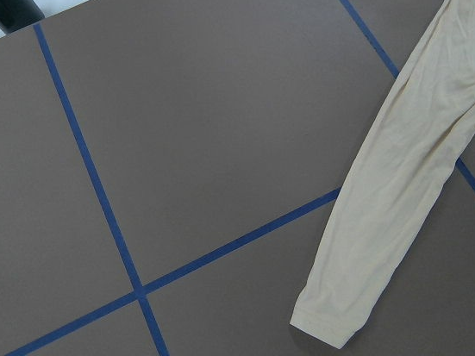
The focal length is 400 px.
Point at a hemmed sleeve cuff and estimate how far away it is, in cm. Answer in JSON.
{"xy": [334, 336], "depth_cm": 41.9}
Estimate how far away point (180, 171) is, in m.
0.49
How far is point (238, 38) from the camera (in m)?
0.55
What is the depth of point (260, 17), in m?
0.56
